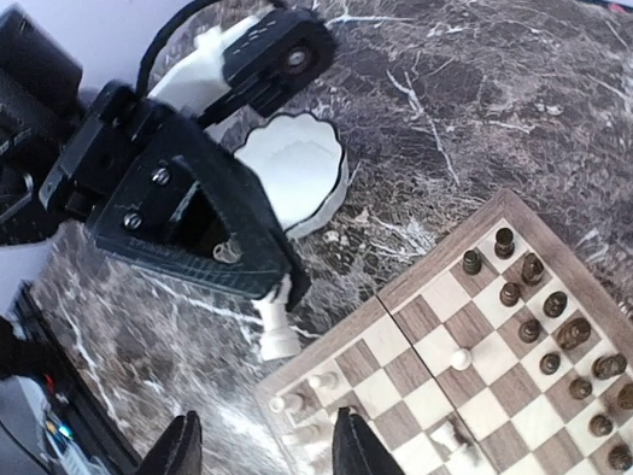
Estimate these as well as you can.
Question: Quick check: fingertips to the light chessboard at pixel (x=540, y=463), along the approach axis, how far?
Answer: 0.057 m.

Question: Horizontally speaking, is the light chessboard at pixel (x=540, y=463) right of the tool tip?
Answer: Yes.

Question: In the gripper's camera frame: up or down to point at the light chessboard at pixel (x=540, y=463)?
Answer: Down.

